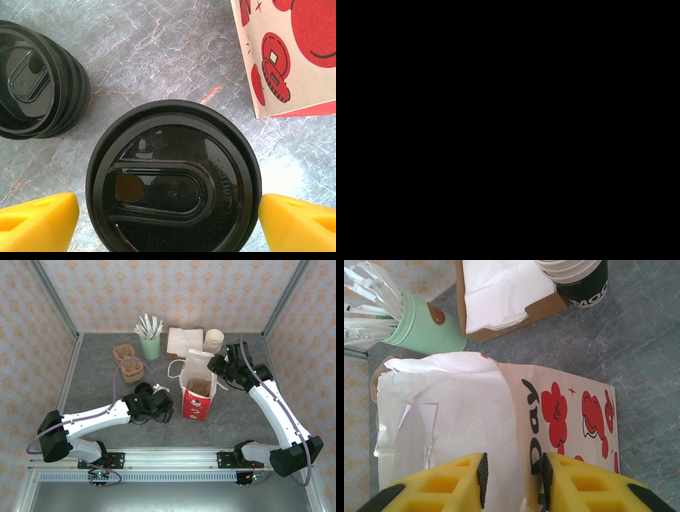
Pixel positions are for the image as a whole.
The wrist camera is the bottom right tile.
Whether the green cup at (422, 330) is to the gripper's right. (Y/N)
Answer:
N
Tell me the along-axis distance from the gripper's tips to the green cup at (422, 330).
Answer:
33 cm.
